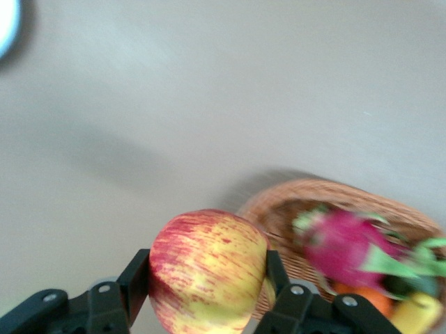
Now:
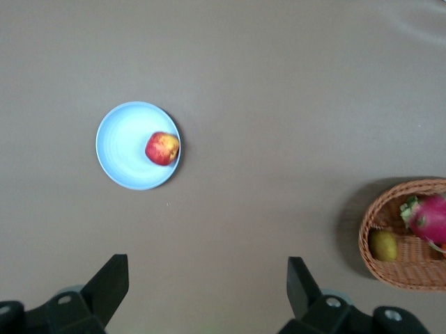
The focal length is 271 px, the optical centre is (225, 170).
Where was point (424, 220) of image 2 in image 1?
[319, 240]
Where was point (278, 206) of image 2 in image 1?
[144, 161]
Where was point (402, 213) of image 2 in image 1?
[296, 223]
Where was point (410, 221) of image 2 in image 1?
[303, 236]
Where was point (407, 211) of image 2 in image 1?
[304, 222]
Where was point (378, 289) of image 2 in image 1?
hidden
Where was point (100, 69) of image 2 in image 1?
out of view
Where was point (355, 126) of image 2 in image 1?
[283, 83]
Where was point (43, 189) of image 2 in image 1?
out of view
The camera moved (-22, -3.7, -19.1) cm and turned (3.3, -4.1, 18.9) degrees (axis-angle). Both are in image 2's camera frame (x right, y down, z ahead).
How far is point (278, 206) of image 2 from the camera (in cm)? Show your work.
In image 1: (144, 161)
Lens distortion: small
With the camera's turn undone = (144, 161) rotated by (-3.3, 4.1, -18.9) degrees = (168, 200)
Disparity in x = 168 − 278 = -110 px
Pixels from centre = 168 − 225 = -57 px
Depth = (focal length × move right − pixels from centre × move ahead) ÷ disparity = (271 × (-22) − (-57) × (-19.1)) ÷ (-110) = (-5962 − 1088.7) ÷ (-110) = -7050.7 ÷ (-110) = 64.1 cm
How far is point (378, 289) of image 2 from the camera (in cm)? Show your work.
In image 1: hidden, so can't triangulate
Estimated depth ≈ 64.8 cm
